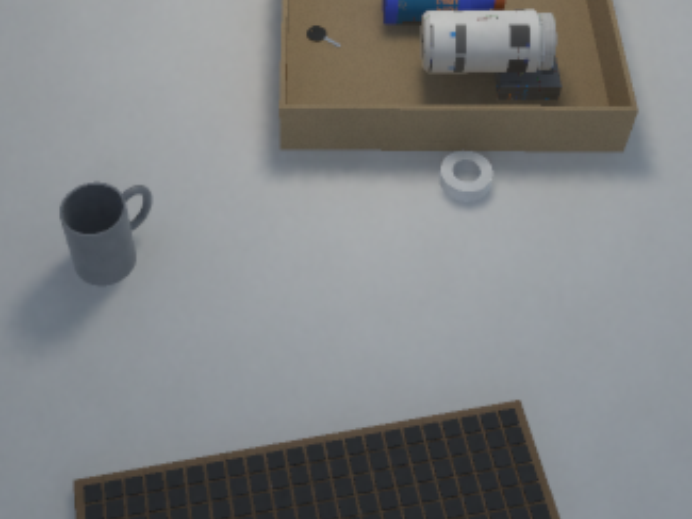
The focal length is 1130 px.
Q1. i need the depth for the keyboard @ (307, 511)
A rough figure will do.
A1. Around 1.1 metres.

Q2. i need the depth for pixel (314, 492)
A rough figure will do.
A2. Around 1.1 metres.

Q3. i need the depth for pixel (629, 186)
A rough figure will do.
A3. Around 1.3 metres.

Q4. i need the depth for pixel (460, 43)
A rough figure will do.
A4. Around 1.3 metres.

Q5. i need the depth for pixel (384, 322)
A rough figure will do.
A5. Around 1.2 metres.

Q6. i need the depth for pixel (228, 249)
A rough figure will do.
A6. Around 1.2 metres.

